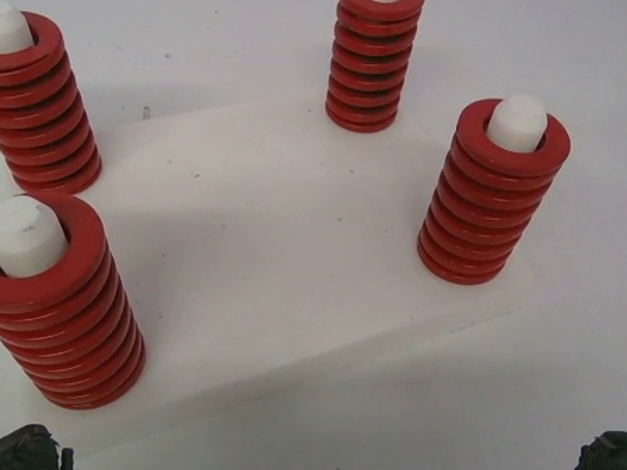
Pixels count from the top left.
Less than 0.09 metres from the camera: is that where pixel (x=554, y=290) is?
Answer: No.
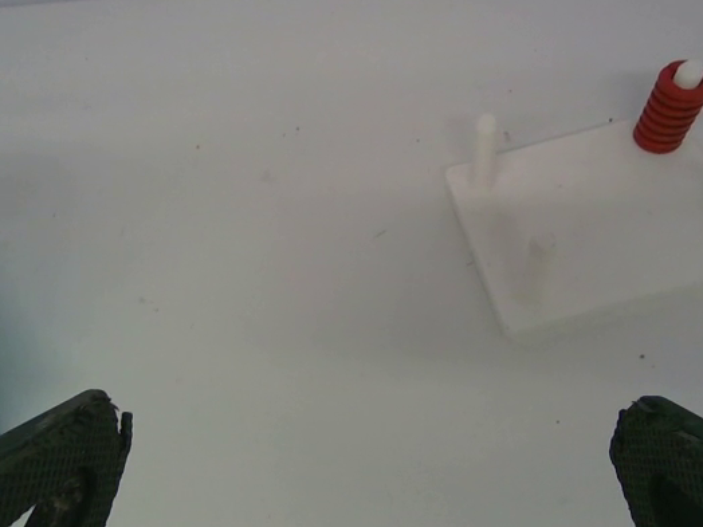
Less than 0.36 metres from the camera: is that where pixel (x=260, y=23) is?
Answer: No.
